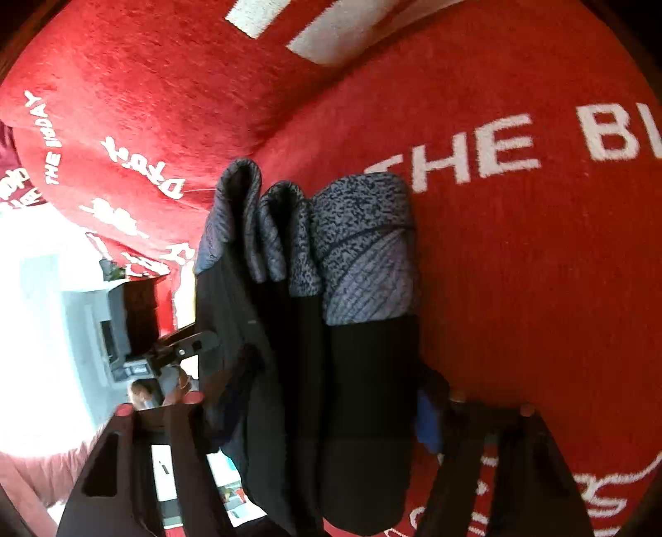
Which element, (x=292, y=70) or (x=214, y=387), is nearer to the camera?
(x=214, y=387)

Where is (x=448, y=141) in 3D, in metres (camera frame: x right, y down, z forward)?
(0.053, -0.061, 0.090)

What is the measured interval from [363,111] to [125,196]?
44.4 cm

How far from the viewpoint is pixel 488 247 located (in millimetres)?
81

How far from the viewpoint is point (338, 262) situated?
0.284 ft

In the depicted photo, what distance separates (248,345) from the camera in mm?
99

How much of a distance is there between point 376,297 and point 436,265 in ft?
0.124

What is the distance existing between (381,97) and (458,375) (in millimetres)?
149

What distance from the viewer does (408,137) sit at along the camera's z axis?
0.107m

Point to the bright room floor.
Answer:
(41, 331)

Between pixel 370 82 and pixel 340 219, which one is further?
pixel 370 82

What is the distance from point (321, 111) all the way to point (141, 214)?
0.442 meters

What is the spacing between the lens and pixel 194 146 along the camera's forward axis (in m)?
0.181

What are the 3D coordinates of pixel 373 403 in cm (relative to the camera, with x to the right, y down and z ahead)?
(1.6, 4.2, 7.9)

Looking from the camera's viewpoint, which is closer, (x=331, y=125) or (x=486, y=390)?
(x=486, y=390)

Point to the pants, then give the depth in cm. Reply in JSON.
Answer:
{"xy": [364, 372], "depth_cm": 8.1}

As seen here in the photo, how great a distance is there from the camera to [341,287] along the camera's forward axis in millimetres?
85

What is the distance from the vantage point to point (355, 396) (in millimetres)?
81

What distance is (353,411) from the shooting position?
8.0cm
